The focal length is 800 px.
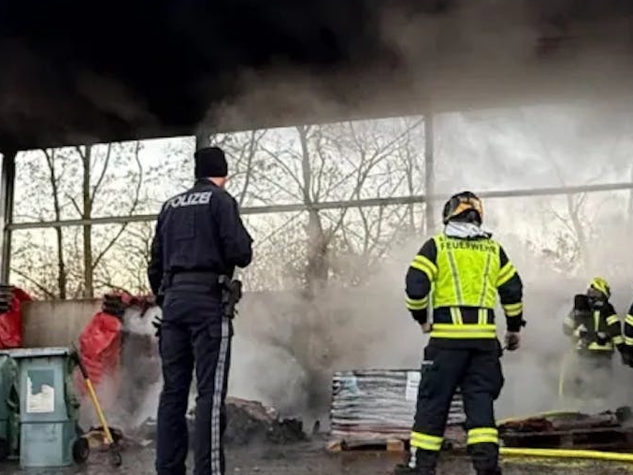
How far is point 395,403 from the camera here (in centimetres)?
692

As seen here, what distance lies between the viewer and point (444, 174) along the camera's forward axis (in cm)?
1218

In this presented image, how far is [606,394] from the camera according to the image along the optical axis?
32.1 ft

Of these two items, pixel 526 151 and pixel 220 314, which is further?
pixel 526 151

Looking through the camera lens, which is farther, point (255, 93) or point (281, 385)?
point (255, 93)

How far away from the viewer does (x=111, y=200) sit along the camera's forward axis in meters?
14.9

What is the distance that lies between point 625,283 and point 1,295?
882 cm

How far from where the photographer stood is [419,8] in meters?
10.2

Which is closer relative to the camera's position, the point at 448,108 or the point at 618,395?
the point at 618,395

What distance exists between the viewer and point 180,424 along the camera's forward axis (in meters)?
4.45

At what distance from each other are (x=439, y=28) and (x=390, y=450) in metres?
6.01

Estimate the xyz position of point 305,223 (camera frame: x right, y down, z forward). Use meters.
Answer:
(-0.14, -0.20, 12.63)

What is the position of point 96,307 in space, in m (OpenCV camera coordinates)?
(-3.18, 1.04, 12.34)

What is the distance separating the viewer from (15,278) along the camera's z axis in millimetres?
15068

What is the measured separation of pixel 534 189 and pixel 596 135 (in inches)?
49.7

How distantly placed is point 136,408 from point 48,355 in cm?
354

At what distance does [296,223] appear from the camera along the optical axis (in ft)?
41.8

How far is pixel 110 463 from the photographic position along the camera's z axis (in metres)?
6.26

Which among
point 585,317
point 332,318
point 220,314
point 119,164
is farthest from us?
point 119,164

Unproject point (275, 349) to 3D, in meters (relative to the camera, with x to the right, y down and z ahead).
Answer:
(-0.52, 1.50, 10.80)

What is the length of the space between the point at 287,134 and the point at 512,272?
8.85 m

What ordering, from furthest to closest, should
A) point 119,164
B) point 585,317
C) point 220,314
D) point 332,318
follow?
point 119,164, point 332,318, point 585,317, point 220,314

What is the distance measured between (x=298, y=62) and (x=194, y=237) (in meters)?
7.80
